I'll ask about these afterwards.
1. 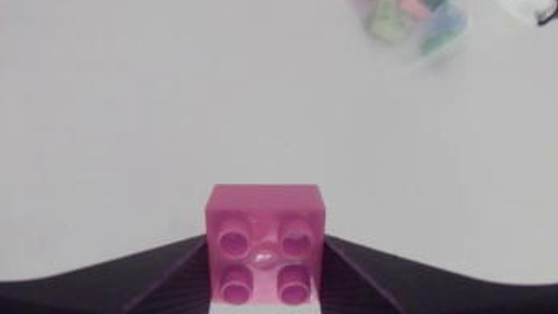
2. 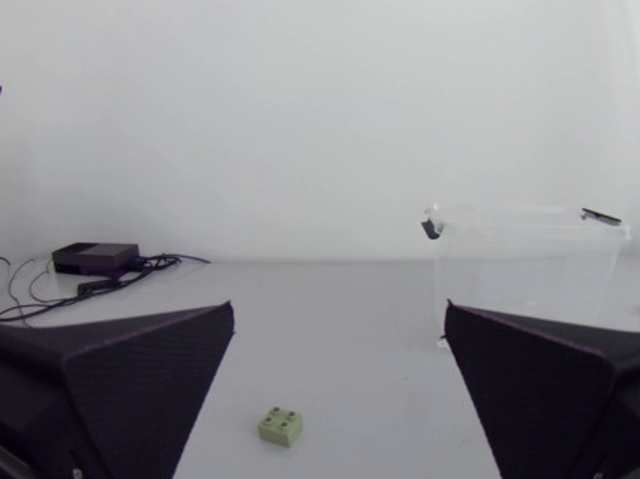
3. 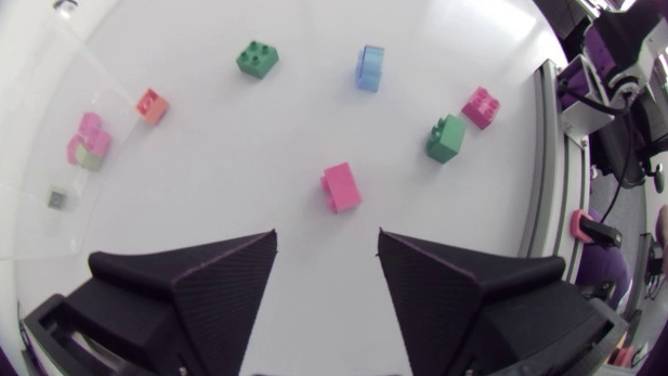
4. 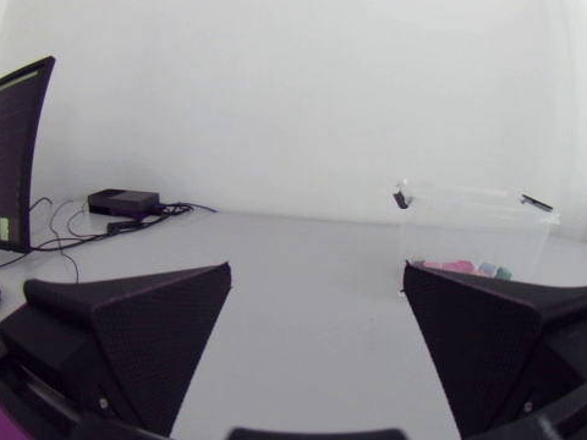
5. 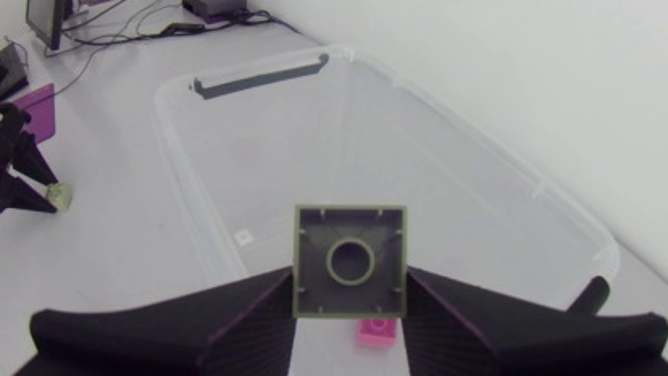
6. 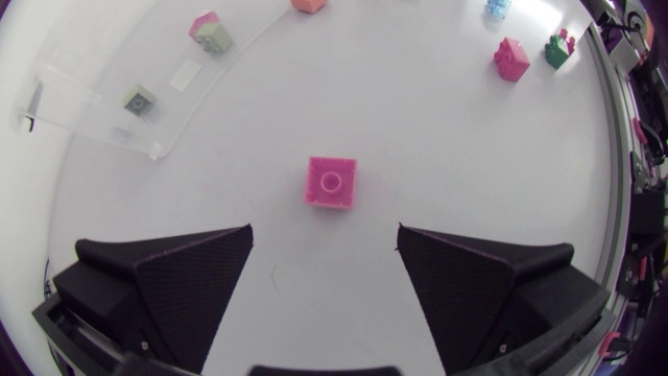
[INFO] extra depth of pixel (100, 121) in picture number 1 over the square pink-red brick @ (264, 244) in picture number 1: 16.4 cm
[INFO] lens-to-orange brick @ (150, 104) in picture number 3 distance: 20.3 cm
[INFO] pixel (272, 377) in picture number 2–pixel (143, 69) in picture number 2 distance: 80.9 cm
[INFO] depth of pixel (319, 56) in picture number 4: 67.2 cm
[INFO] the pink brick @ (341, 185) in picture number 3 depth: 17.6 cm
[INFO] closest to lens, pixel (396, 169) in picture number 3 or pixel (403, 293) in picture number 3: pixel (403, 293) in picture number 3
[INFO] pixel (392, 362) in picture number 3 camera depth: 17.8 cm
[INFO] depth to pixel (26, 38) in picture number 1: 25.6 cm
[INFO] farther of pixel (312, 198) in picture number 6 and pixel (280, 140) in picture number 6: pixel (280, 140) in picture number 6
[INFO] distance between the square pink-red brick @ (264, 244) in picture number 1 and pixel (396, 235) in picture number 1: 23.3 cm
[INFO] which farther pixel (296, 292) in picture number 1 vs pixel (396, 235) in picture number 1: pixel (396, 235) in picture number 1
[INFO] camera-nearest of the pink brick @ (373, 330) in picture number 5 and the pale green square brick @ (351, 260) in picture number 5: the pale green square brick
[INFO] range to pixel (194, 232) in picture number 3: 19.9 cm
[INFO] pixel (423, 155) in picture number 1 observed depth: 32.3 cm
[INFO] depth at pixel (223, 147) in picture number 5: 30.4 cm
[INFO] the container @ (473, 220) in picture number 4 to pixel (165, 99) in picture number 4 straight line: 87.9 cm
